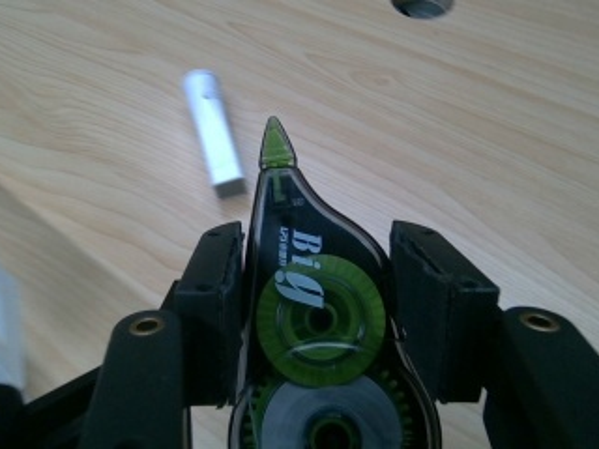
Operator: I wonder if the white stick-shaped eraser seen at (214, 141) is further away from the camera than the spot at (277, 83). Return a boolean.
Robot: False
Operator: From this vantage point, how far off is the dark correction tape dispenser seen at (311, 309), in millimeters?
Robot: 88 mm.
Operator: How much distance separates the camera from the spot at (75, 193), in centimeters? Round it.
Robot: 26 cm.
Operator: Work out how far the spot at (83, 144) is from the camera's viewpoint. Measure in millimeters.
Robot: 273 mm.
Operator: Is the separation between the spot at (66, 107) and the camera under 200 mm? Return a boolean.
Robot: False
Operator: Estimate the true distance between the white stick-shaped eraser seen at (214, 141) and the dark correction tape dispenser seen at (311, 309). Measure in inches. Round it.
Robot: 7 in.
